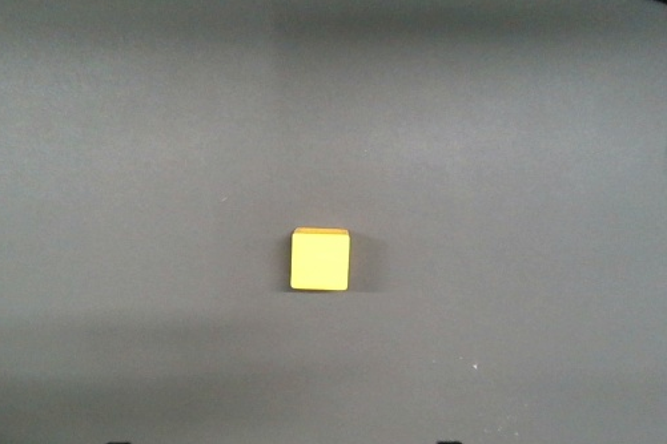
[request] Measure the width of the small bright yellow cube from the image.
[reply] approx. 5.0 centimeters
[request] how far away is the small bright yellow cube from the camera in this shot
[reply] approx. 45.7 centimeters
